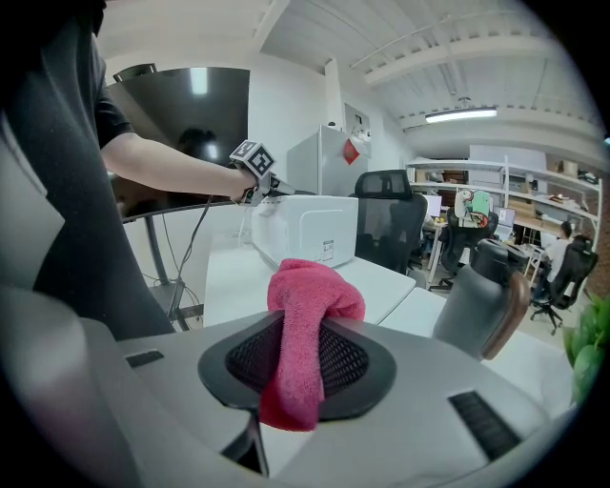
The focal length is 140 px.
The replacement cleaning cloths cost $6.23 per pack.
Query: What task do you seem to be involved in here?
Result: Handling a towel near a white appliance.
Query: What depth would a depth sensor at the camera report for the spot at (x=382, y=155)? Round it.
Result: 174 cm.
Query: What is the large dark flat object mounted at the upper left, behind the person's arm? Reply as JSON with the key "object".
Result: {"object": "TV screen"}
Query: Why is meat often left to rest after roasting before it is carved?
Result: Resting helps the meat hold on to its juices so that it stays moist when carved.
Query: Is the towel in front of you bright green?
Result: No, it's pinkish red.
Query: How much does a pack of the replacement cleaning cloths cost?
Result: A pack of the replacement cleaning cloths costs $6.23.
